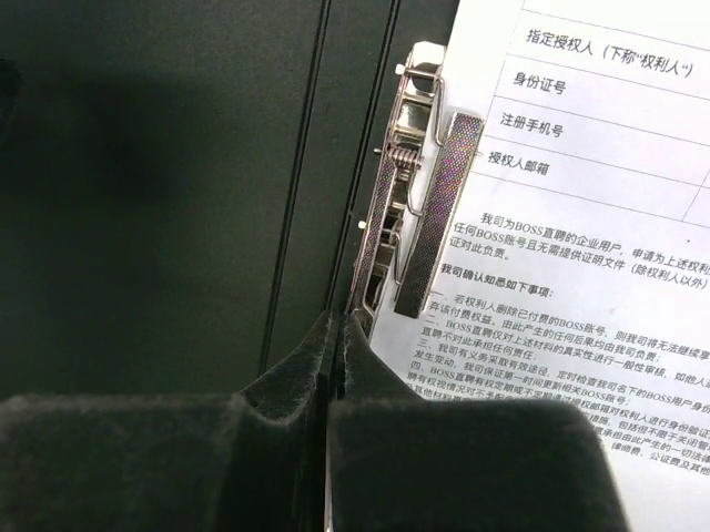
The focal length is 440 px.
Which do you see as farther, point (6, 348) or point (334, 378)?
point (6, 348)

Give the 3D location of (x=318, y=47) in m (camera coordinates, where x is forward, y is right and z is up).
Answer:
(0.127, -0.012, 0.065)

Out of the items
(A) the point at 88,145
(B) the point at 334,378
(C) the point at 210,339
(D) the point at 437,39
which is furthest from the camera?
(C) the point at 210,339

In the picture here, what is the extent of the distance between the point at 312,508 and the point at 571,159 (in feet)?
0.389

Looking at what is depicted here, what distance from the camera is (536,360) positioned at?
0.510ft

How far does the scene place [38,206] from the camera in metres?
0.156

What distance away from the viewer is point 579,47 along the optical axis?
4.70 inches

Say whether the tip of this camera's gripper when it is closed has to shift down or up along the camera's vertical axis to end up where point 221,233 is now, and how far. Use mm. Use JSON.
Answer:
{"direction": "up", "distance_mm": 32}

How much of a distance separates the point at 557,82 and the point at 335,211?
0.076 meters

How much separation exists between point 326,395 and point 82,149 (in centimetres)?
12.6

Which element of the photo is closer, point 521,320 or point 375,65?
point 375,65

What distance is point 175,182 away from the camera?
14.7cm

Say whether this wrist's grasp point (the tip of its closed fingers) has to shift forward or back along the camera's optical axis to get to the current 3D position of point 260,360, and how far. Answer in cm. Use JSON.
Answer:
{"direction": "forward", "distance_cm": 2.0}

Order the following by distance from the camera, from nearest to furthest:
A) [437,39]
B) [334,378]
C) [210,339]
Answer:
[334,378] → [437,39] → [210,339]

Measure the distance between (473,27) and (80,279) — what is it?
0.163 metres

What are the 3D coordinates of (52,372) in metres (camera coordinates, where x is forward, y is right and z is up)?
(0.184, -0.131, -0.045)

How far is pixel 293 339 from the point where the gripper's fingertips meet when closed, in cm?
2.5

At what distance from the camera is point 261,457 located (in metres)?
0.044

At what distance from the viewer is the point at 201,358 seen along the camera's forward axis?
17.2 cm

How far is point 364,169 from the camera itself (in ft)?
0.453

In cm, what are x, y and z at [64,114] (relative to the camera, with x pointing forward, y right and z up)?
(14.3, -9.8, 5.2)

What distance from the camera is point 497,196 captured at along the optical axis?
0.445 ft

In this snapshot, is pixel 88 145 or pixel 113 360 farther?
pixel 113 360

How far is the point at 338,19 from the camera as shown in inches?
4.88

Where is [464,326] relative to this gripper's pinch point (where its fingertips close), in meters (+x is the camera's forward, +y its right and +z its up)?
(0.004, 0.043, -0.001)

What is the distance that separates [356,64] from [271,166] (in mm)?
41
